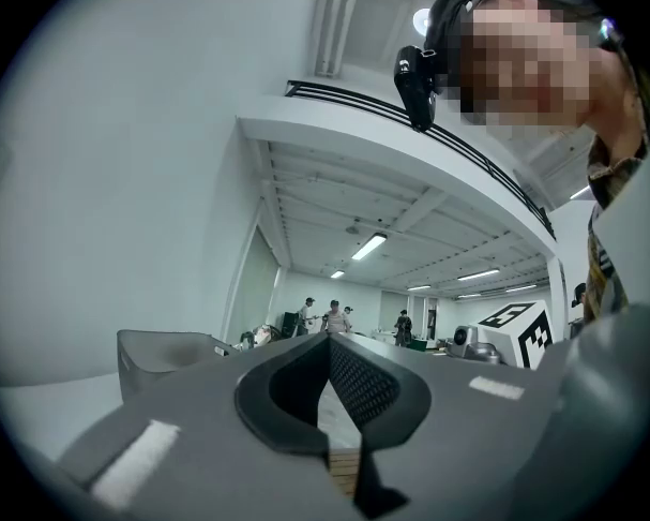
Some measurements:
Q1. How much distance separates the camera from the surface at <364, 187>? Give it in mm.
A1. About 1774 millimetres

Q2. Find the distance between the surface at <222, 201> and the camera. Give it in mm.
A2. About 1153 millimetres

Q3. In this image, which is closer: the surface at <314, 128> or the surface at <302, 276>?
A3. The surface at <314, 128>

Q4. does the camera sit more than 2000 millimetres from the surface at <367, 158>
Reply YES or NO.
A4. NO

